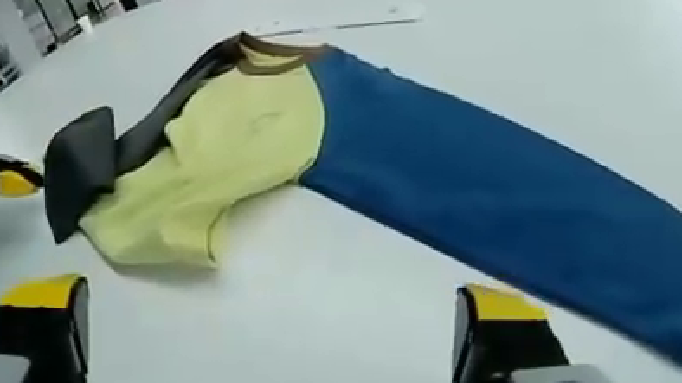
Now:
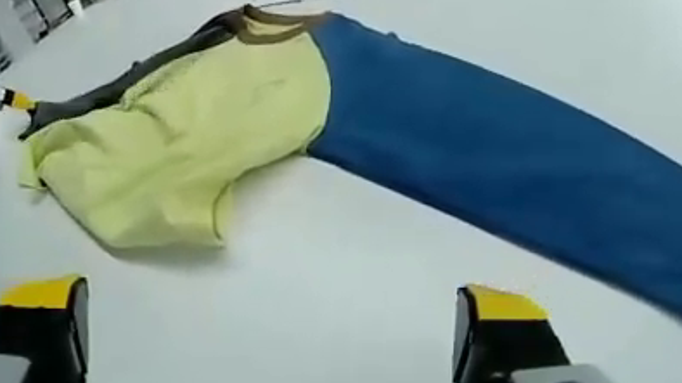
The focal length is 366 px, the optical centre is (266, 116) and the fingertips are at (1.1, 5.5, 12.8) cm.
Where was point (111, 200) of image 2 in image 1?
[116, 220]
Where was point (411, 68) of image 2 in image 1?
[403, 103]
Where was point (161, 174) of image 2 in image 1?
[162, 197]
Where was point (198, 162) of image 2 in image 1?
[196, 187]
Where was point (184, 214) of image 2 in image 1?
[181, 236]
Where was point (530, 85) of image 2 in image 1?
[516, 121]
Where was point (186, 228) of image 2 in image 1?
[182, 249]
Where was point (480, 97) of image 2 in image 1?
[469, 133]
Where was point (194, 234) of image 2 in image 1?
[190, 256]
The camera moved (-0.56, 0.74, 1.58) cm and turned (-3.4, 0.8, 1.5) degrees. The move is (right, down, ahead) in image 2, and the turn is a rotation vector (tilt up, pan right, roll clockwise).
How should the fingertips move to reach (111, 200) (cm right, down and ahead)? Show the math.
Match in image 1: (116, 220)
Lens distortion: too large to triangulate
Depth ~ 26.2 cm
Right of the camera ~ -12.0 cm
Down from the camera ~ 6.5 cm
Offset = (right, down, depth) - fingertips = (-12.0, 6.5, 26.2) - (1.1, 5.5, 12.8) = (-13.1, 1.0, 13.4) cm
Is that point where the fingertips would close? no
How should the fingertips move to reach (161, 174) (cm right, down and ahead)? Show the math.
Match in image 1: (162, 197)
Lens distortion: small
With the camera's turn undone = (162, 197) rotated by (3.4, -0.8, -1.5) degrees = (160, 177)
Disparity in y = 177 - 174 = 3 px, too small to triangulate
Depth ~ 27.0 cm
Right of the camera ~ -8.0 cm
Down from the camera ~ 4.4 cm
Offset = (right, down, depth) - fingertips = (-8.0, 4.4, 27.0) - (1.1, 5.5, 12.8) = (-9.1, -1.1, 14.2) cm
Is that point where the fingertips would close? no
